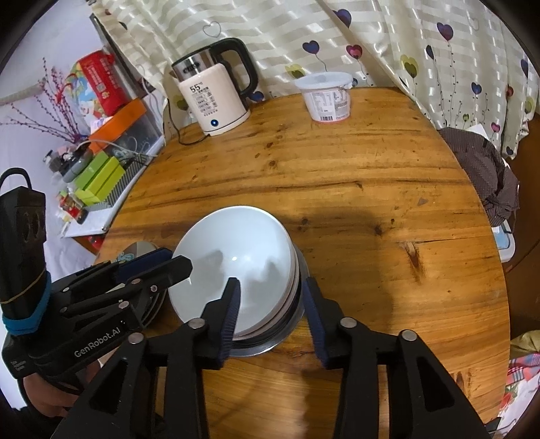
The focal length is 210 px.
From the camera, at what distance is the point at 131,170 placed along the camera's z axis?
0.572 meters

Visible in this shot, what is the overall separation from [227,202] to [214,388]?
26.2 cm

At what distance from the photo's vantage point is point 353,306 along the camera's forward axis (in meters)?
0.177

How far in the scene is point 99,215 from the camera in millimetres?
539

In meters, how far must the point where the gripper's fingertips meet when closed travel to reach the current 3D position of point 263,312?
0.024

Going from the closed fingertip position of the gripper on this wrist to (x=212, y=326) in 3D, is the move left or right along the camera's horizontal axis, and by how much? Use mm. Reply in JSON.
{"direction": "left", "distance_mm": 25}

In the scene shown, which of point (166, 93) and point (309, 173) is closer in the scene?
point (309, 173)

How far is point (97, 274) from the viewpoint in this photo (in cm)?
13.0

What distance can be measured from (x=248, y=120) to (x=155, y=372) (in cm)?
55.4

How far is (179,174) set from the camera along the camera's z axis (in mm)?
439

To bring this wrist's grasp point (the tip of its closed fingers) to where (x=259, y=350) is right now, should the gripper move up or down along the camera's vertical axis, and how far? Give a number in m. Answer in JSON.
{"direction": "down", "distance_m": 0.060}

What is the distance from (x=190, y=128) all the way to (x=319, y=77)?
1.597 feet

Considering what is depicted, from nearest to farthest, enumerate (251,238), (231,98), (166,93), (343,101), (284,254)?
(284,254), (251,238), (343,101), (231,98), (166,93)

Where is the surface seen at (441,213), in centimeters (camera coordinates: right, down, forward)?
(21.2, -2.0, 19.0)

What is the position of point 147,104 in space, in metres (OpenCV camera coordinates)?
(-0.493, -0.504, 0.622)

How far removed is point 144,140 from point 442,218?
924 mm

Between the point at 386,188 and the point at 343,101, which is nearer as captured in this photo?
the point at 386,188

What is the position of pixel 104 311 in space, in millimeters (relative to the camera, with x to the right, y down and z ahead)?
(-90, 45, 80)

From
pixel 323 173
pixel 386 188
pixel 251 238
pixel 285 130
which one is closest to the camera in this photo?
pixel 251 238

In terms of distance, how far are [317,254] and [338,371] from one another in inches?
4.93

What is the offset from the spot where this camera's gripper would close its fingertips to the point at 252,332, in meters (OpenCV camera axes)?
(-0.013, 0.036, 0.005)

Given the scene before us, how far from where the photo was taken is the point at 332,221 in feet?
0.786

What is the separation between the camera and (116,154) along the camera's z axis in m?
0.571

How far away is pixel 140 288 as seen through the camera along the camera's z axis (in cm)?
11.1

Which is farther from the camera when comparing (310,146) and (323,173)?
(310,146)

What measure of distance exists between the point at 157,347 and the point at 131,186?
27.10 inches

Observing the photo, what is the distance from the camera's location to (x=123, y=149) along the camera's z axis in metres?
0.589
